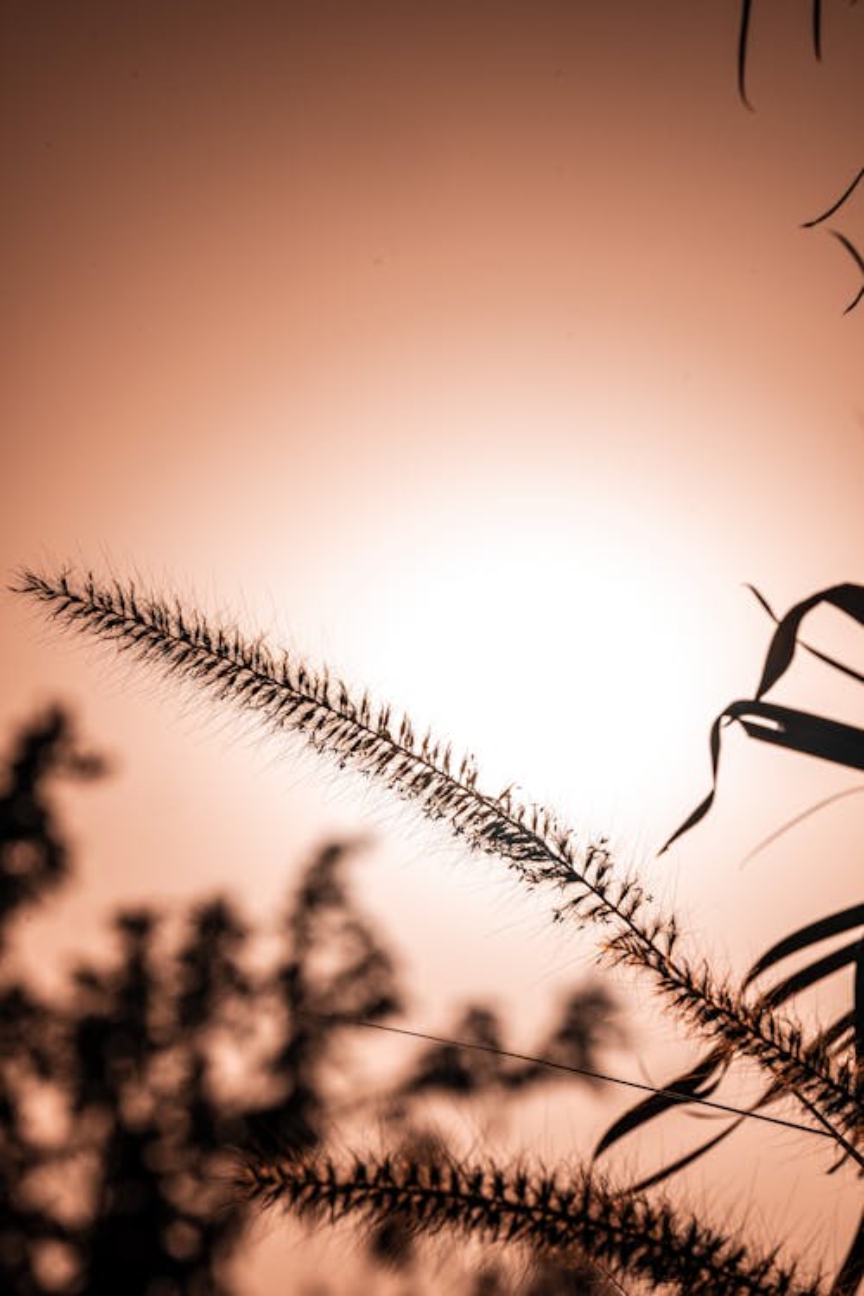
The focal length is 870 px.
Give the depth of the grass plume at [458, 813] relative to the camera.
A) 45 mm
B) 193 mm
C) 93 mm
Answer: B
